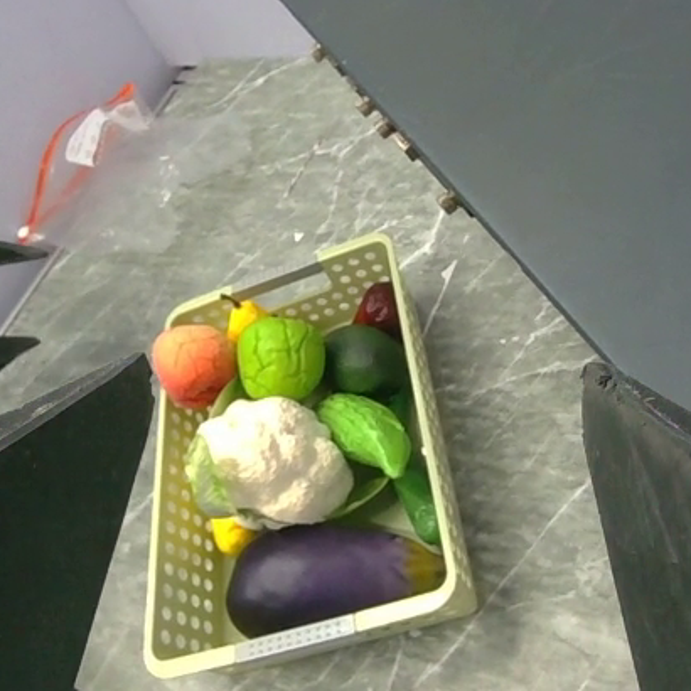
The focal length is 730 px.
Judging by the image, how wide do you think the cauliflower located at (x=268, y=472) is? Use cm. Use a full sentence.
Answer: The span of the cauliflower located at (x=268, y=472) from edge to edge is 10.5 cm.
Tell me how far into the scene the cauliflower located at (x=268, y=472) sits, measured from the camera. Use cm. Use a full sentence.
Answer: The cauliflower located at (x=268, y=472) appears at a camera distance of 46.7 cm.
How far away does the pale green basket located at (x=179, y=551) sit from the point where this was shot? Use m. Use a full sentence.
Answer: Looking through the camera, the pale green basket located at (x=179, y=551) is about 0.520 m away.
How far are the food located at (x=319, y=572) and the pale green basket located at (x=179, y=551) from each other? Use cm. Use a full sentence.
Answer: Measured point to point, the food located at (x=319, y=572) and the pale green basket located at (x=179, y=551) are 11.9 cm apart.
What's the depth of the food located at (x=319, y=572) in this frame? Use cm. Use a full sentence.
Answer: The z-distance from the camera to the food located at (x=319, y=572) is 46.6 cm.
